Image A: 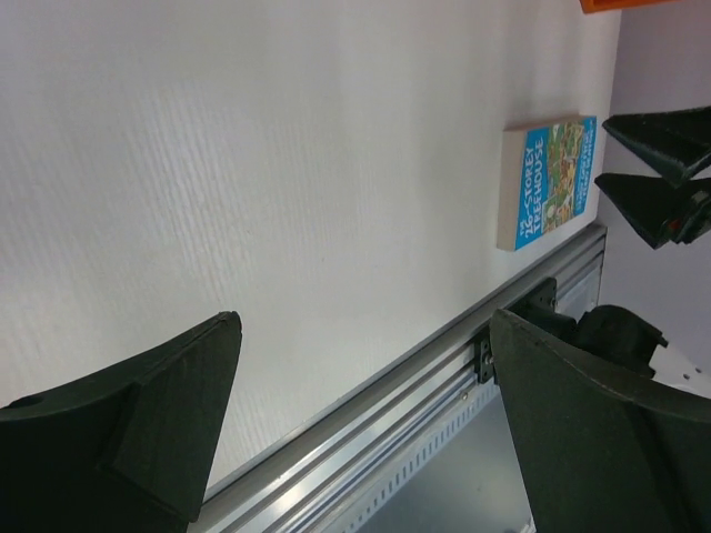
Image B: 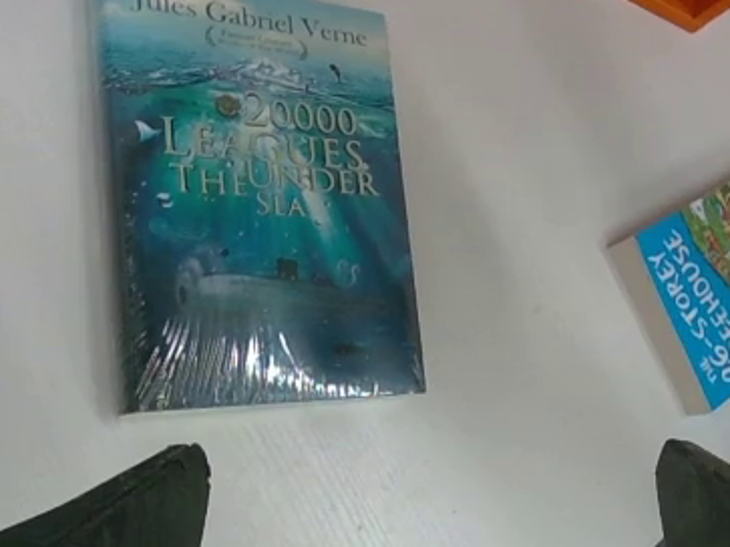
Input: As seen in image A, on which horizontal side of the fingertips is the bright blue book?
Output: Right
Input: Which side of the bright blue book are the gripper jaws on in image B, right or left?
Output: Right
